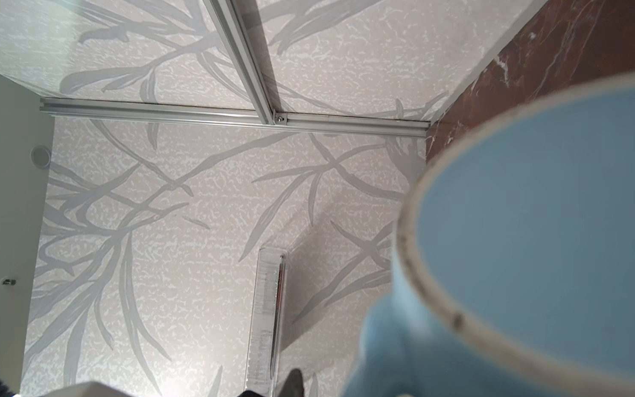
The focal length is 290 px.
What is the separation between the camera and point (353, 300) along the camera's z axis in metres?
0.704

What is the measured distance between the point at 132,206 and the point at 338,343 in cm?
60.3

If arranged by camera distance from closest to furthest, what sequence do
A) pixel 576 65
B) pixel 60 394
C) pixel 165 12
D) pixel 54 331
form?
pixel 60 394, pixel 576 65, pixel 165 12, pixel 54 331

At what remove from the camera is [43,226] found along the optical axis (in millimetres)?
746

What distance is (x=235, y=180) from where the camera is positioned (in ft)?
2.456

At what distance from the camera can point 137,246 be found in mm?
733

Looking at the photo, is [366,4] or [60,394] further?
[366,4]

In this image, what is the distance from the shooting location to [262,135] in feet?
2.495

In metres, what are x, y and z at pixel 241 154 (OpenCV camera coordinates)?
(-0.194, -0.102, 0.756)

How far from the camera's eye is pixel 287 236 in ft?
2.390

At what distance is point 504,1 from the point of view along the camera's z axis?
37.7cm

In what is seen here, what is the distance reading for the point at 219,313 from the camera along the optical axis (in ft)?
2.320

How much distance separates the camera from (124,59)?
579 mm

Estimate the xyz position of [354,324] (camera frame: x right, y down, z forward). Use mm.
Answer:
(92, 294, 696)

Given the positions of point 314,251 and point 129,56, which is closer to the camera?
point 129,56

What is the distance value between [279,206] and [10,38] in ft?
1.816

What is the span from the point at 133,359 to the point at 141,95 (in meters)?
0.587

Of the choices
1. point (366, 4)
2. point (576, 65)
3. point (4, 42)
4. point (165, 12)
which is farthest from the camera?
point (4, 42)

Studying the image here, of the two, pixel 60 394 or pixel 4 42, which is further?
pixel 4 42

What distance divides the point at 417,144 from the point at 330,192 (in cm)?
25.6

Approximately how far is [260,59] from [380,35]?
218mm

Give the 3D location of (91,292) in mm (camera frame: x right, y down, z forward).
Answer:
(-552, 215, 721)

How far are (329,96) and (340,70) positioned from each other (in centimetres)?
9.1
